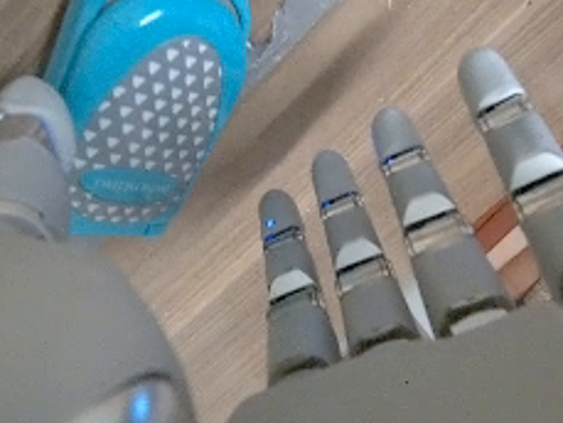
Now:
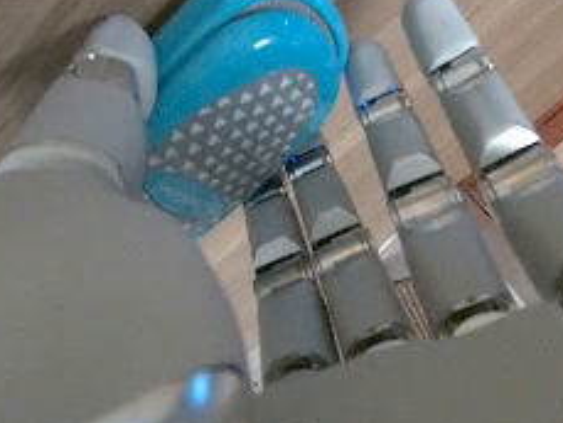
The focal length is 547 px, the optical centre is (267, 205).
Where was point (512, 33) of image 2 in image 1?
[452, 111]
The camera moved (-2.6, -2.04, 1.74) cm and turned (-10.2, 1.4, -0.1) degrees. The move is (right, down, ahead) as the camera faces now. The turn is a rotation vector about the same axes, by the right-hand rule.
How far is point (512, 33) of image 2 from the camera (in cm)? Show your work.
In image 1: (452, 111)
Lens distortion: small, but non-square pixels can throw off triangulation
Depth ~ 26.2 cm
